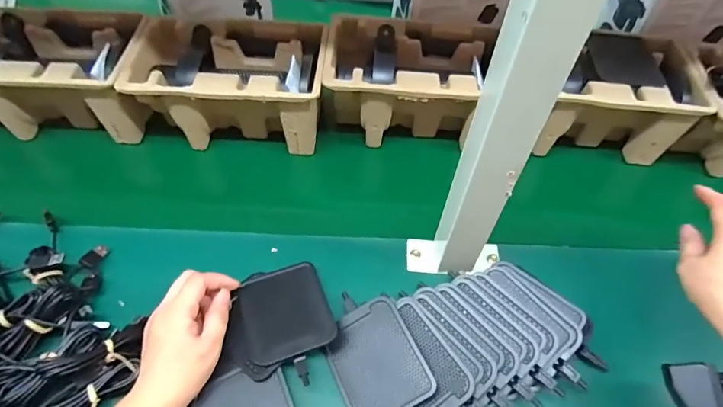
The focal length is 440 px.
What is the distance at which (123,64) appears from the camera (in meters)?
0.50

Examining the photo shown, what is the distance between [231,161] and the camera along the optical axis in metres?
0.60

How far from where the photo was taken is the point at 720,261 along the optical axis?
35.7 centimetres

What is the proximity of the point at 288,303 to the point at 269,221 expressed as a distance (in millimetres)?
212

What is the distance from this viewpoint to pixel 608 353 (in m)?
0.43

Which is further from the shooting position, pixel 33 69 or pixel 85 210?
pixel 85 210

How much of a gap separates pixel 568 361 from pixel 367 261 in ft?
0.71

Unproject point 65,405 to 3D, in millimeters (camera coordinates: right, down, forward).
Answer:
(-245, 168, 369)

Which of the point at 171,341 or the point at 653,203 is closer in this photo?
the point at 171,341

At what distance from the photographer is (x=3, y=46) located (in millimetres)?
535

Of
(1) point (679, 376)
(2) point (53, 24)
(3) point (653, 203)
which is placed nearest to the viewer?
(1) point (679, 376)

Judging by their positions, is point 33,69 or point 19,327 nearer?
point 19,327

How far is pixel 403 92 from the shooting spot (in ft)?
1.65

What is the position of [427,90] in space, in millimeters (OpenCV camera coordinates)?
(75, -128, 504)

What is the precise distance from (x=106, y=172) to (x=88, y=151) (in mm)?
33

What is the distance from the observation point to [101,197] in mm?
592

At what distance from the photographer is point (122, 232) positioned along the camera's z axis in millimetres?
486

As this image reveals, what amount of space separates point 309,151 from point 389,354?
0.927 ft

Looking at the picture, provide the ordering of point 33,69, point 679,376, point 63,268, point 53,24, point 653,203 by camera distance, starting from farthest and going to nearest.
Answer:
point 653,203
point 53,24
point 33,69
point 63,268
point 679,376

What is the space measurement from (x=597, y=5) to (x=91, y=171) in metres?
0.59

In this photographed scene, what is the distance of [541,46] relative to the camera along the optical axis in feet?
0.83

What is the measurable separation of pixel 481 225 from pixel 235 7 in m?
0.51

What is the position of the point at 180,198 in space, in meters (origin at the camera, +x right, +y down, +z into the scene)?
(-0.242, -0.007, 0.594)
